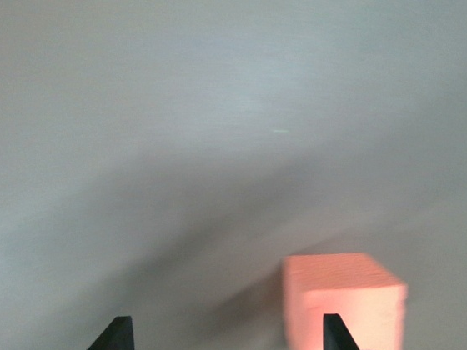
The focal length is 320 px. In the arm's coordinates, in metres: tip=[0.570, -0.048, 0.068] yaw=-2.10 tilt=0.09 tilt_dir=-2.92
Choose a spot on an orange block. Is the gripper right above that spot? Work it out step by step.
Orange block: at (347, 285)
Spot straight below the gripper: (228, 265)
Offset right in the image ≈ 0.069 m
Offset up in the image ≈ 0.005 m, ignoring height (the point only appears below the landing spot because of the viewpoint)
Image right, in the arm's axes = (cos(yaw), sin(yaw)) = (cos(-2.10), sin(-2.10)) = (-0.505, -0.863)
Image up, in the arm's axes = (-sin(yaw), cos(yaw)) = (0.863, -0.505)
Move = offset right * image right + offset up * image up = 0.069 * (-0.505, -0.863) + 0.005 * (0.863, -0.505) = (-0.031, -0.062) m
Goal = tip + move = (0.570, -0.048) + (-0.031, -0.062) = (0.539, -0.110) m
Length of the move = sqrt((-0.031)^2 + (-0.062)^2) = 0.069 m
Lined up (within 0.02 m)? 0.069 >= 0.02, so no
